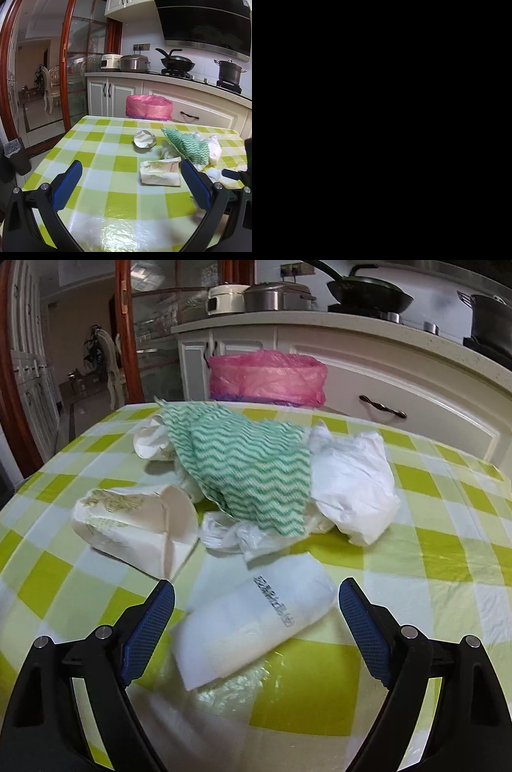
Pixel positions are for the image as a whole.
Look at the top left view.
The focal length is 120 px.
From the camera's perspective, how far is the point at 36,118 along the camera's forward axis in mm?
2006

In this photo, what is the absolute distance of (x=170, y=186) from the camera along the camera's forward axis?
0.715ft

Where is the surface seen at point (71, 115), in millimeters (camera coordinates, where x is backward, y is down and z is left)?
(-1434, -143, 710)

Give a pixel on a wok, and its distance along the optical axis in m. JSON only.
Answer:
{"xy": [176, 63], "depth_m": 0.755}

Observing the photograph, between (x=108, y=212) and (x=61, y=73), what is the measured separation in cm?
137.8

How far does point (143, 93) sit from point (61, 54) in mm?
1024

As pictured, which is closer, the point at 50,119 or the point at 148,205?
the point at 148,205

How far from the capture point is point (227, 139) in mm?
393

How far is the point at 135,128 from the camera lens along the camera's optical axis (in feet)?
1.488

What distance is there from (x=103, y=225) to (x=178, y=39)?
1358mm

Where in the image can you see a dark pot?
(229, 71)

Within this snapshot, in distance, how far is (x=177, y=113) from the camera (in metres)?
0.720

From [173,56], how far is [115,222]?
1027 mm

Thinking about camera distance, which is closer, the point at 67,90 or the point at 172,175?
the point at 172,175

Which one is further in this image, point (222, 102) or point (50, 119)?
point (50, 119)

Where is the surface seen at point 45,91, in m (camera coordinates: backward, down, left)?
(-2.101, -0.762, 1.759)

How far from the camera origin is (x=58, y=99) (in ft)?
8.068

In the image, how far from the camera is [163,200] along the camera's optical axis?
0.615 ft

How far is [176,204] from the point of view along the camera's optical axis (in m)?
0.176
